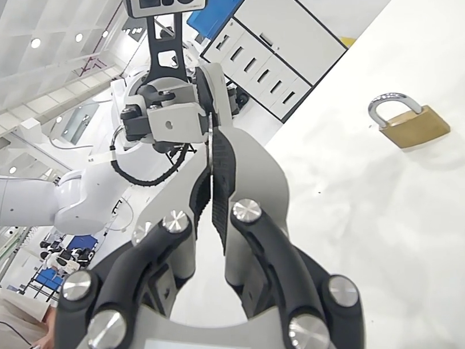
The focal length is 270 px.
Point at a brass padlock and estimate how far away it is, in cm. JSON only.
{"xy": [418, 125], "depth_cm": 23.1}
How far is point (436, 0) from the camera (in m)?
0.33
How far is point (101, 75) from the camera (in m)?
6.36
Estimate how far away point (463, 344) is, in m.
0.14
